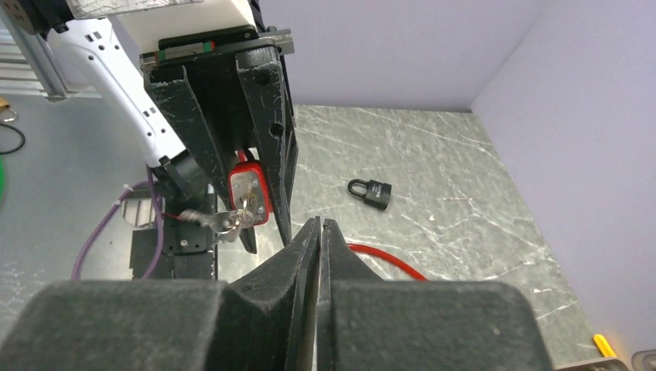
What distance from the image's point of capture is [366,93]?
86.0 centimetres

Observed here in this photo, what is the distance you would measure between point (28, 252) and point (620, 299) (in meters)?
1.008

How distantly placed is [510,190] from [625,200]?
0.772 feet

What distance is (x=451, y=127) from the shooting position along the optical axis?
90.2cm

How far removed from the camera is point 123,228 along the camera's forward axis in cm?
54.9

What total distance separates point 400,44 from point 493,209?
436mm

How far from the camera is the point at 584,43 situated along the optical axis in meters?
0.675

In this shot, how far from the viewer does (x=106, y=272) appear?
1.665 feet

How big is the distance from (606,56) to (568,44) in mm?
92

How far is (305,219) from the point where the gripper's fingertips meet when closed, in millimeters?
501

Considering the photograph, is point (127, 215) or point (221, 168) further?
point (127, 215)

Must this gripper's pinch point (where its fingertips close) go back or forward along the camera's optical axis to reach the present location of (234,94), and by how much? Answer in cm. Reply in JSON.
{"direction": "forward", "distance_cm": 4.4}

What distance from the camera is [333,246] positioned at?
0.105m

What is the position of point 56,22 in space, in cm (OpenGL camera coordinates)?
(-31.8, 18.4, -38.0)

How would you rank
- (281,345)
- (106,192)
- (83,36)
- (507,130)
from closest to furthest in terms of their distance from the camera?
(281,345) < (83,36) < (106,192) < (507,130)

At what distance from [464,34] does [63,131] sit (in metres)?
0.856

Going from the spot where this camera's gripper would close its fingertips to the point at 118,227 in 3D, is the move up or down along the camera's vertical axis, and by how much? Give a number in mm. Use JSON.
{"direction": "down", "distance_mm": 53}

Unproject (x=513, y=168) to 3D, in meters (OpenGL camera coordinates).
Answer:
(0.454, 0.040, -0.846)

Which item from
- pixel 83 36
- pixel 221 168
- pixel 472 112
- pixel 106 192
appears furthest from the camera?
pixel 472 112

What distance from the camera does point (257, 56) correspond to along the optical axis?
166 mm

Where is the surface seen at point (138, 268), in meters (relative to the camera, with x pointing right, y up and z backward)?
(-0.305, -0.132, -0.520)

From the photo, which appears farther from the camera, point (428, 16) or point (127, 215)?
point (428, 16)

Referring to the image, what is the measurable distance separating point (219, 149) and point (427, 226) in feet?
1.917

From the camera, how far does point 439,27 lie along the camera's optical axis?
0.741 metres

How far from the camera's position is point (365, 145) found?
2.591 ft

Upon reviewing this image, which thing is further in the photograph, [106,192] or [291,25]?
[291,25]

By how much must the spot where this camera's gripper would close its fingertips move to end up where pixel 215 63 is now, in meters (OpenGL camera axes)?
(-0.055, 0.080, -0.021)
